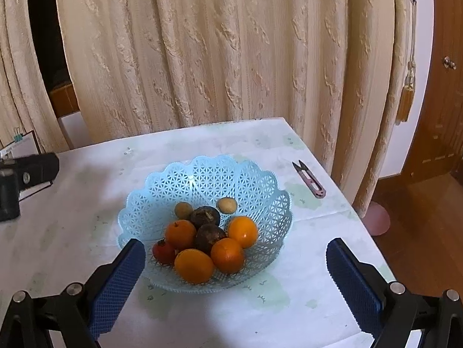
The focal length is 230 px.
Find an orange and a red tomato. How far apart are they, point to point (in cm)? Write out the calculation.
Orange: pixel (194, 264), depth ≈ 21.4 cm
Red tomato: pixel (163, 251), depth ≈ 24.3 cm
Offset in the image plane ≈ 4.1 cm
Depth offset = 24.3 − 21.4 = 2.9 cm
Straight-line distance = √(offset in the image plane² + depth offset²) = √(4.1² + 2.9²) = 5.0 cm
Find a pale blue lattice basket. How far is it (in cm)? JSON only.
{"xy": [200, 183], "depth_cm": 34.6}
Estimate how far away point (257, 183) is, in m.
0.318
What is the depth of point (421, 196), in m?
1.214
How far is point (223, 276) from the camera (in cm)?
23.1
